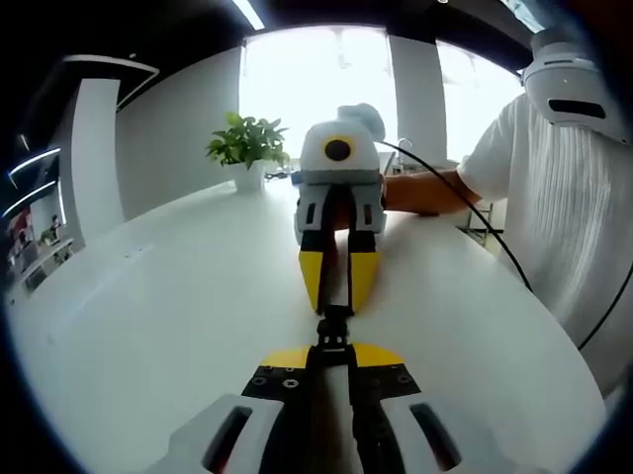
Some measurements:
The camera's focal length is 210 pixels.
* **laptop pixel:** Laptop not found
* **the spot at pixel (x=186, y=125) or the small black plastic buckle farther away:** spot at pixel (x=186, y=125)
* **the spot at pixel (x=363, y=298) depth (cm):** 16.2
